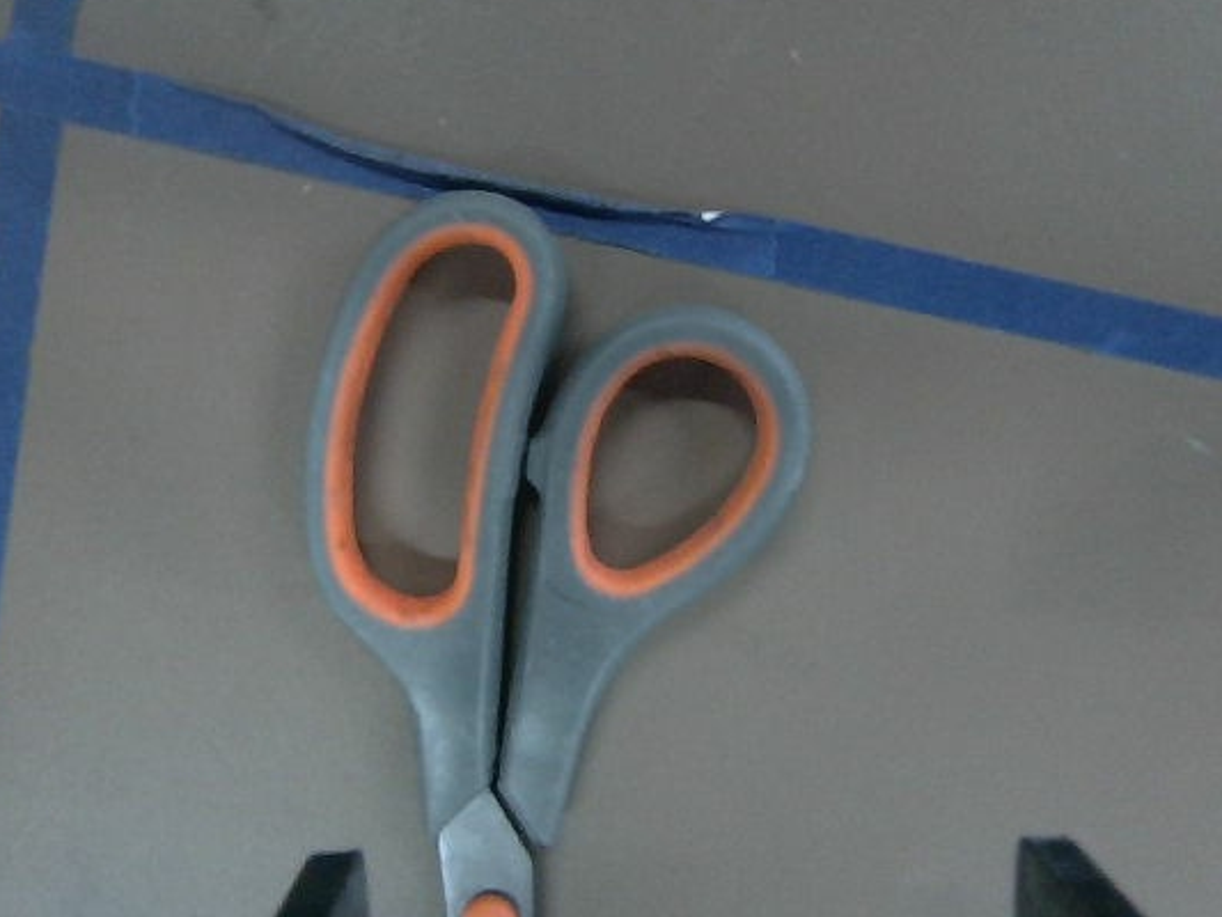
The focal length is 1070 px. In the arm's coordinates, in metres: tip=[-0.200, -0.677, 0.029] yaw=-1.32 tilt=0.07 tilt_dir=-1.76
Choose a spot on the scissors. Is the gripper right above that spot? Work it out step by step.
Scissors: pixel (496, 776)
Where the gripper would land: (664, 790)
Offset right in the image ~ -0.028 m
Offset up in the image ~ 0.006 m
Image right, in the arm's axes = (cos(yaw), sin(yaw)) = (cos(-1.32), sin(-1.32)) = (0.248, -0.969)
Image up, in the arm's axes = (-sin(yaw), cos(yaw)) = (0.969, 0.248)
Move = offset right * image right + offset up * image up = -0.028 * (0.248, -0.969) + 0.006 * (0.969, 0.248) = (-0.001, 0.029) m
Goal = tip + move = (-0.200, -0.677) + (-0.001, 0.029) = (-0.201, -0.648) m
Distance to move = sqrt((-0.001)**2 + 0.029**2) = 0.029 m
Lined up (within 0.02 m)? 0.029 >= 0.02, so no
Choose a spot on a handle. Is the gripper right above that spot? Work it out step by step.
Handle: pixel (441, 640)
Where the gripper would land: (664, 790)
Offset right in the image ~ -0.036 m
Offset up in the image ~ 0.031 m
Image right, in the arm's axes = (cos(yaw), sin(yaw)) = (cos(-1.32), sin(-1.32)) = (0.248, -0.969)
Image up, in the arm's axes = (-sin(yaw), cos(yaw)) = (0.969, 0.248)
Move = offset right * image right + offset up * image up = -0.036 * (0.248, -0.969) + 0.031 * (0.969, 0.248) = (0.021, 0.043) m
Goal = tip + move = (-0.200, -0.677) + (0.021, 0.043) = (-0.179, -0.634) m
Distance to move = sqrt(0.021**2 + 0.043**2) = 0.048 m
Lined up (within 0.02 m)? 0.048 >= 0.02, so no
